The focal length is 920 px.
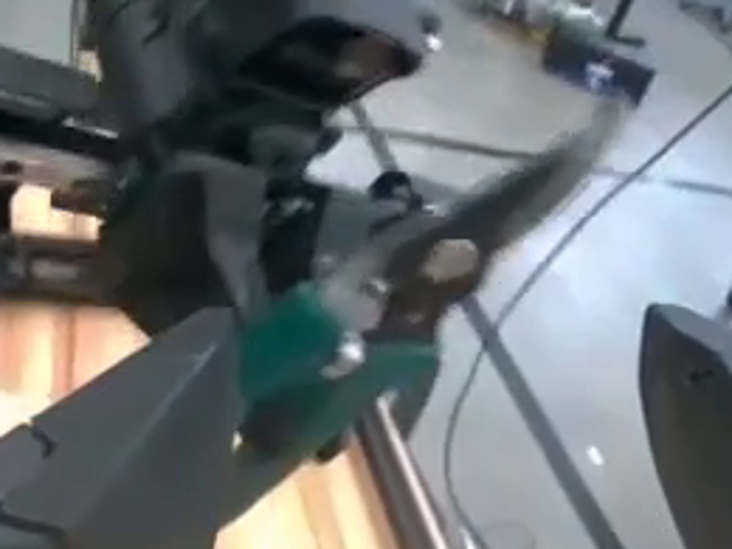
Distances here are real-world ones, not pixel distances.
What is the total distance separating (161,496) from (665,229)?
3.62 metres

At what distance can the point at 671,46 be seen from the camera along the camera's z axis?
563.1cm

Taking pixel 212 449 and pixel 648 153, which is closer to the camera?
pixel 212 449

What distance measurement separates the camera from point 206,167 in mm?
241

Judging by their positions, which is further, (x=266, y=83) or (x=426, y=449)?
(x=426, y=449)

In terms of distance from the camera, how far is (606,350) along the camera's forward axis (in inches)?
105.99

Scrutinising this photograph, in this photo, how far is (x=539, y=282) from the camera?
2875mm

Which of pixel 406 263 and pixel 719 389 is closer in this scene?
pixel 719 389

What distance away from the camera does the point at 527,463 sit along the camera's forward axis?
2.18 meters

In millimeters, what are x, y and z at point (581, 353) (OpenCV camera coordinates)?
(614, 220, 2634)

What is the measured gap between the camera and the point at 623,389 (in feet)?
8.40

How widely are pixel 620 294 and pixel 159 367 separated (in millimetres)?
3017

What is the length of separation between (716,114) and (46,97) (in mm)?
5171

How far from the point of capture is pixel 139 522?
2.85 inches

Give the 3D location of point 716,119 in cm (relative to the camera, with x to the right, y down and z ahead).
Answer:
(188.1, -83.4, 483.1)

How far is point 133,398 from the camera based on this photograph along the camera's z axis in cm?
7.9

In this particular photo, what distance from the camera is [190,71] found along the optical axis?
0.868 feet

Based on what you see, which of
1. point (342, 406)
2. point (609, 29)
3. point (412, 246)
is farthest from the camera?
point (609, 29)

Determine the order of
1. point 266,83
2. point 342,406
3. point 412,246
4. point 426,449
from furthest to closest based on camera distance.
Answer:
point 426,449, point 266,83, point 342,406, point 412,246

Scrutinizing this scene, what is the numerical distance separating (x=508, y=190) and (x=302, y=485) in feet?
1.87

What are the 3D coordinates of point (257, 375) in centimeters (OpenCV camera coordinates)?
(-2.5, 2.3, 21.2)

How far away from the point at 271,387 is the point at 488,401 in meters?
2.15

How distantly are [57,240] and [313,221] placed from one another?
2.018ft
